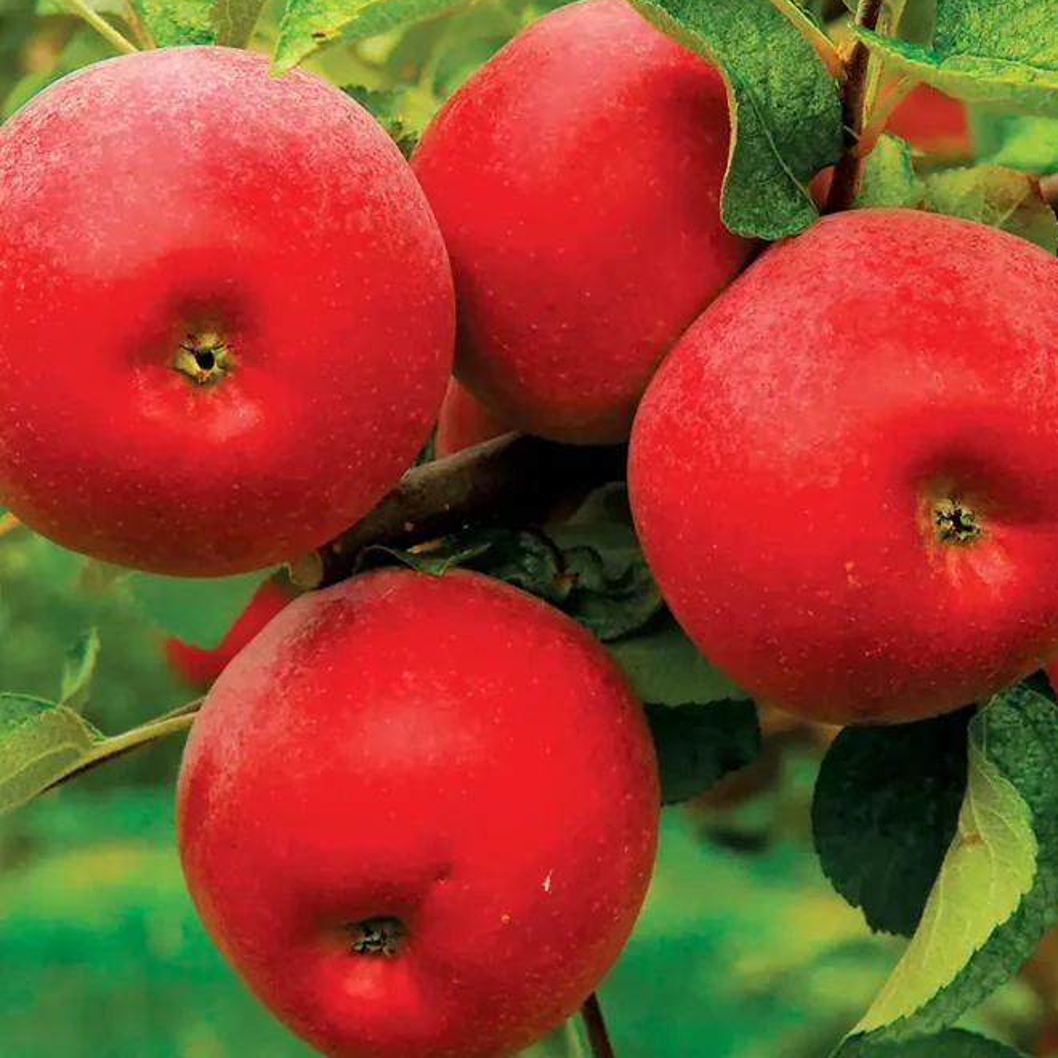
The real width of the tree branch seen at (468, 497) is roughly 11 millimetres.
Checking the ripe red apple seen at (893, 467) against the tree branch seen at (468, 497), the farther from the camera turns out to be the tree branch.
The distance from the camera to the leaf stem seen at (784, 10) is 425 millimetres.
